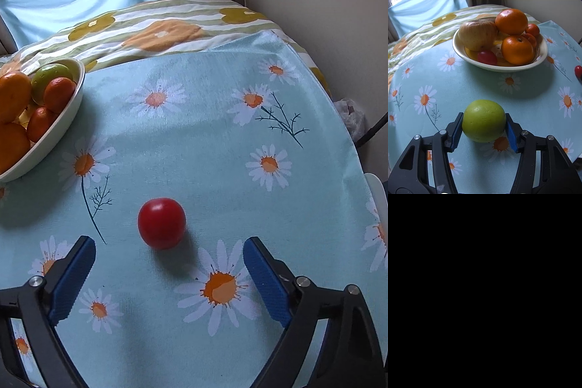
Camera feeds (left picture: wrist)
How wide is the red tomato at (161, 222), for grasping purposes in m? Leave out the unit.
0.030
distance from camera to the striped flowered cloth at (154, 32) in m? Leave out the unit.
0.581
